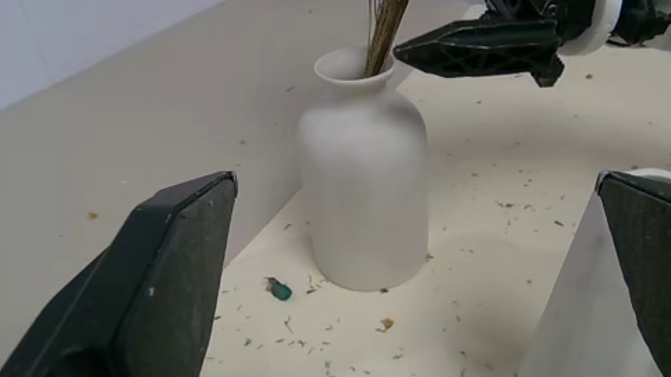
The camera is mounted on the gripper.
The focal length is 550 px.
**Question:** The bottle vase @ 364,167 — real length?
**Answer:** About 15.1 centimetres.

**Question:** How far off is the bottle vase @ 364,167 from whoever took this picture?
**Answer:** I'd estimate 29.6 centimetres.

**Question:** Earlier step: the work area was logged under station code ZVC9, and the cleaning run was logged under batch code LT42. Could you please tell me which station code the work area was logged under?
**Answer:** The work area was logged under station code ZVC9.

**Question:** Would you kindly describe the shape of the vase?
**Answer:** It has a rounded, bottle-like body with a short, narrower neck and a flared rim.

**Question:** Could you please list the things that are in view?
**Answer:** In view are a white vase holding dry stems, black gripper parts, a small dark green object, a white object at the right, and scattered bits of debris on a pale surface.

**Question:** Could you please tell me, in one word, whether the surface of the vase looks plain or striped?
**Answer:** Plain

